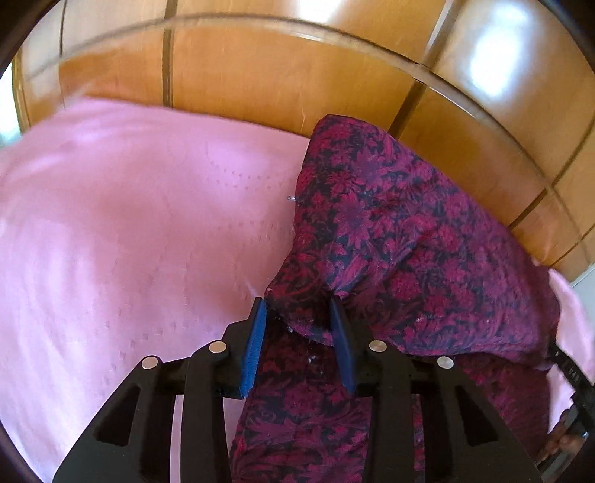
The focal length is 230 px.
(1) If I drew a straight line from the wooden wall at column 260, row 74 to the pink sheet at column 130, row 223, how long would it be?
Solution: 27.7 centimeters.
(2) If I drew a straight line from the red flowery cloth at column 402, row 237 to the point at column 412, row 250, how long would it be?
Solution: 1.2 centimeters.
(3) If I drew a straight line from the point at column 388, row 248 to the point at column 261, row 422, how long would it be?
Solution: 12.6 centimeters.
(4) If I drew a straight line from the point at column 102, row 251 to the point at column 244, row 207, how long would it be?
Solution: 11.9 centimeters.
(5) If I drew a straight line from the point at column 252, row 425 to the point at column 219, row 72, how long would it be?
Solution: 41.0 centimeters.
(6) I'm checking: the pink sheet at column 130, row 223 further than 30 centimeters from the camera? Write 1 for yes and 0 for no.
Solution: 0
